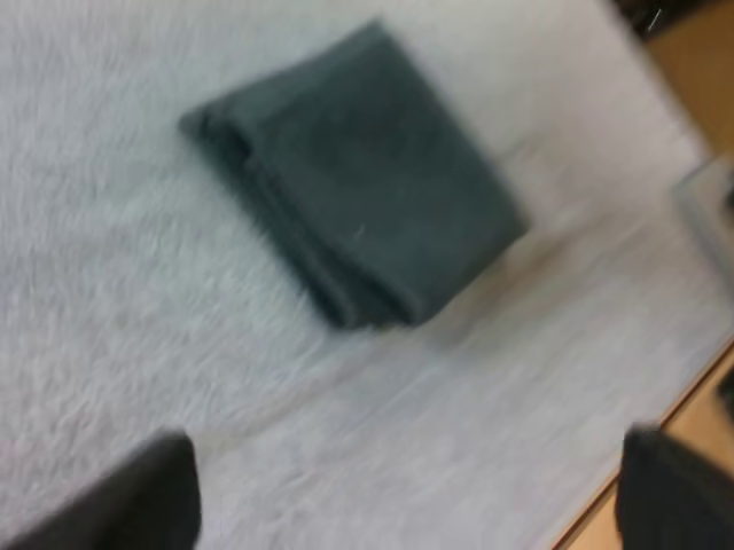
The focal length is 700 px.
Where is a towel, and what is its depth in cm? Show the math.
Pixel: (388, 212)
Edge pixels: (280, 73), (452, 297)
Span in the image = √((452 − 280)² + (297 − 73)²) = 282 px
Actual span ≈ 14.0 cm
Distance from the camera = focal length × actual span ÷ span in the image = 700 × 14.0 ÷ 282 = 34.8 cm
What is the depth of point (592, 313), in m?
0.414
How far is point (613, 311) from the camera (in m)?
0.424
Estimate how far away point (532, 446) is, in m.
0.356
